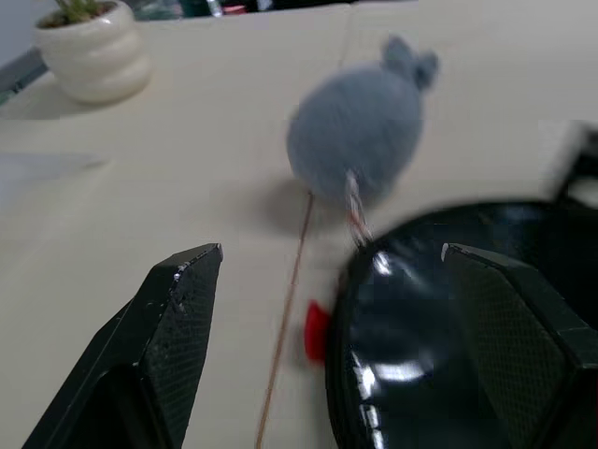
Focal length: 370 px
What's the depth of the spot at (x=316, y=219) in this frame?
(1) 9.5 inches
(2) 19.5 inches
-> (1) 9.5 inches
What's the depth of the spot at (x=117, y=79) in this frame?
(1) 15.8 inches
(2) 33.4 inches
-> (1) 15.8 inches
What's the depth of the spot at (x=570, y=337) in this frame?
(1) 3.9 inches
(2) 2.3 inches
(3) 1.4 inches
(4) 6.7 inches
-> (2) 2.3 inches
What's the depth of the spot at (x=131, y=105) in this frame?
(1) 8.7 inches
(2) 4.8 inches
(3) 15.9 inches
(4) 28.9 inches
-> (3) 15.9 inches
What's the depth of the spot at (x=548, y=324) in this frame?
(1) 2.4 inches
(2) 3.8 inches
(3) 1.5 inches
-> (1) 2.4 inches
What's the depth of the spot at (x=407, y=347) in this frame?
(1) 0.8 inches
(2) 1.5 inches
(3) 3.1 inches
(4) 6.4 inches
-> (4) 6.4 inches
